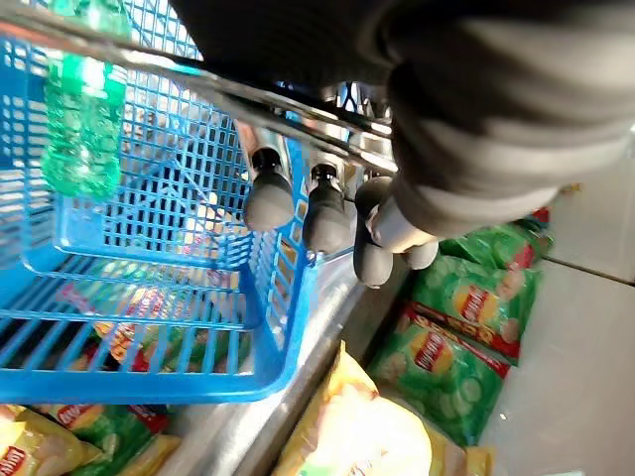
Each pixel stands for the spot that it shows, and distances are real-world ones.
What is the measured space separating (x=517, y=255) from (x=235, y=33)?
2.165 feet

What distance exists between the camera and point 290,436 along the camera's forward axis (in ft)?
1.117

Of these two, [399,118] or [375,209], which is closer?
[399,118]

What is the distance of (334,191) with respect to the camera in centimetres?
13.0

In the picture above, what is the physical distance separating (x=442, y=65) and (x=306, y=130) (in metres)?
0.056

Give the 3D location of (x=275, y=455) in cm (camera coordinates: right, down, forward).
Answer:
(-5.2, 21.3, 33.1)

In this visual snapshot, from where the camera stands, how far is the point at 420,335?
52.1 centimetres

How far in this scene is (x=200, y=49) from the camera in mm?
77

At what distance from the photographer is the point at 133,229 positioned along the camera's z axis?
38.4cm

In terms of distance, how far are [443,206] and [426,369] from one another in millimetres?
488

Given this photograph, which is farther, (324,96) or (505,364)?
(505,364)

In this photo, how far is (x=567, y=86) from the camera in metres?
0.041

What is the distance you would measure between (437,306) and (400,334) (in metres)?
0.090

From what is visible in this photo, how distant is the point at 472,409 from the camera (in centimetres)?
46.4

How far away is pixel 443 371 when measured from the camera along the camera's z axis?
1.606ft

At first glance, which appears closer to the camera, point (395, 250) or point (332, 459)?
point (395, 250)

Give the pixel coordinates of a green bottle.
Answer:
(83, 128)

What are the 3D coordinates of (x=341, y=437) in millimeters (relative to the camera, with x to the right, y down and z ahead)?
(18, 186, 319)
